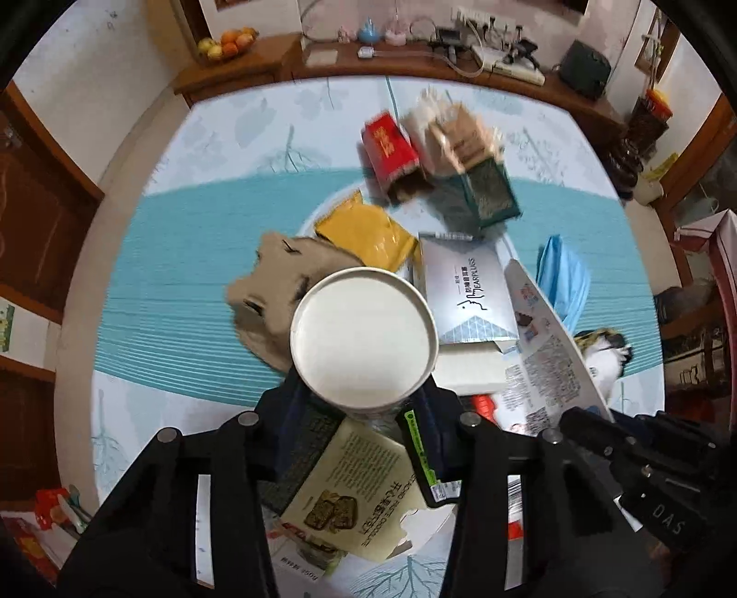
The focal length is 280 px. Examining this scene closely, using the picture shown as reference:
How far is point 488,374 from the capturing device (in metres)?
0.165

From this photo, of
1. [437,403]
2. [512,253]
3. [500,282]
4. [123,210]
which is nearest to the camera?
[437,403]

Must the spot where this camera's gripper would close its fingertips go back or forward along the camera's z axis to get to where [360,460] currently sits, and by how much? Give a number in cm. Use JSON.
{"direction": "forward", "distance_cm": 2.9}

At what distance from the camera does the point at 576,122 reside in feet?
3.284

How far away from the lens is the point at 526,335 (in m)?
0.175

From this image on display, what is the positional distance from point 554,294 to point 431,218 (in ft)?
0.429

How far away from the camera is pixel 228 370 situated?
214 mm

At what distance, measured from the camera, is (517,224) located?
9.90 inches

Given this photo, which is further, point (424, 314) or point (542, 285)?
point (542, 285)

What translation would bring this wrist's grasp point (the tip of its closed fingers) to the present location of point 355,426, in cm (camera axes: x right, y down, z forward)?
(-0.4, 5.2, 3.8)

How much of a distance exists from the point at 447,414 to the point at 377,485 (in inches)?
4.68

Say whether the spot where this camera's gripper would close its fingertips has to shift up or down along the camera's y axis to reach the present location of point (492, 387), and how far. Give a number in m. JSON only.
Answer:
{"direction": "down", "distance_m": 0.027}

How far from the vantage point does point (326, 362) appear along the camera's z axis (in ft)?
0.292

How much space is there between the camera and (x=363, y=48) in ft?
3.109

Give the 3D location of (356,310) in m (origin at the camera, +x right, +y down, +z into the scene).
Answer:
(-0.002, 0.007, 0.095)

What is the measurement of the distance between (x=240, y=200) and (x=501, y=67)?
4.415 feet

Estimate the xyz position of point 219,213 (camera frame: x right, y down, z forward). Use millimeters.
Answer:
(-152, -82, 269)

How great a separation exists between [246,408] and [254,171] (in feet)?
0.811

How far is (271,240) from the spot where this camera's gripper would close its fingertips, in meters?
0.095

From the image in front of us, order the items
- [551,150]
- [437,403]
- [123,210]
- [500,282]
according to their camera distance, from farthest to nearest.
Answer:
[123,210]
[551,150]
[500,282]
[437,403]

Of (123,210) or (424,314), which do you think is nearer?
(424,314)

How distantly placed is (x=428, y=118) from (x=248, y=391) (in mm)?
266

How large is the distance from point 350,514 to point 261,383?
0.122 m

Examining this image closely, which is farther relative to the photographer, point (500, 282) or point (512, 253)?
point (512, 253)

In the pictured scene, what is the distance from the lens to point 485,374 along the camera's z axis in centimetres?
16.5

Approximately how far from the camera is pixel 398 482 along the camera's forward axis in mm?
154

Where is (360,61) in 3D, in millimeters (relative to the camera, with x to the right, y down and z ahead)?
(-9, -964, 915)
